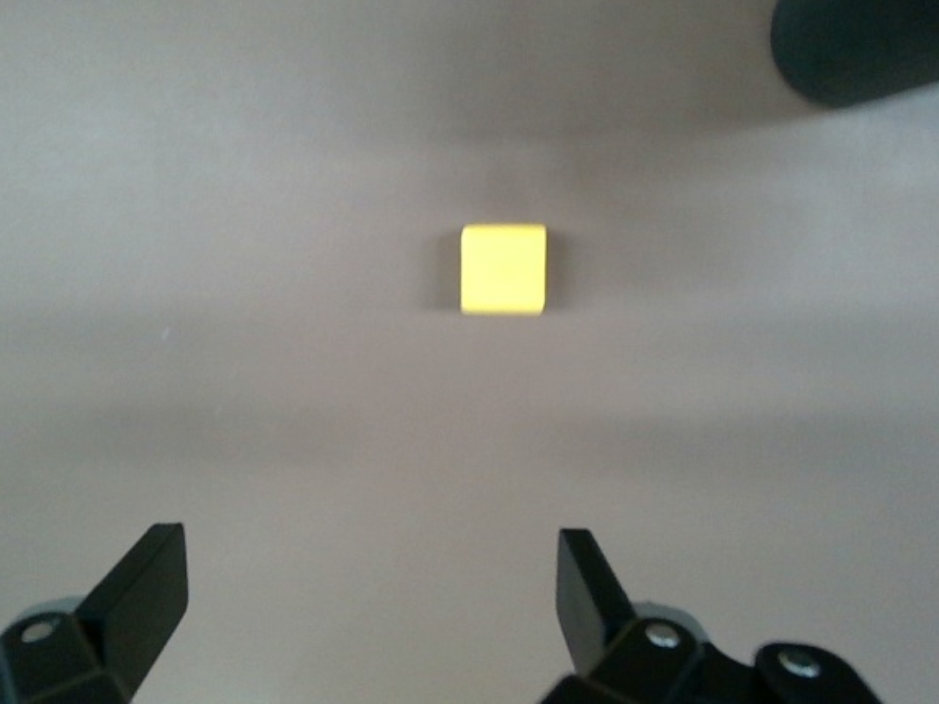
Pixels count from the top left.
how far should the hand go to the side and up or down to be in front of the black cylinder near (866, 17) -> 208mm to the right, 176mm up
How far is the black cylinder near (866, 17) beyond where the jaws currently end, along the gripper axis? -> 131mm
